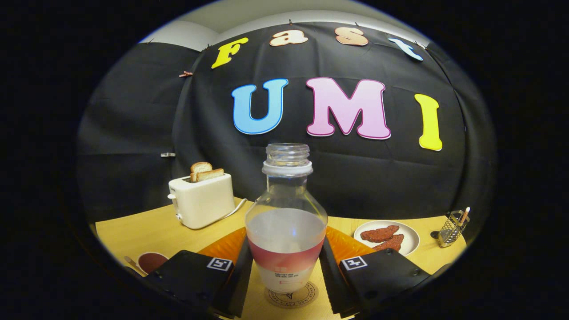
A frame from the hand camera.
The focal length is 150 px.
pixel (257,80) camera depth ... 59.5 cm.
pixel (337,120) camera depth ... 50.8 cm.
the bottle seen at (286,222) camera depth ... 8.8 cm.
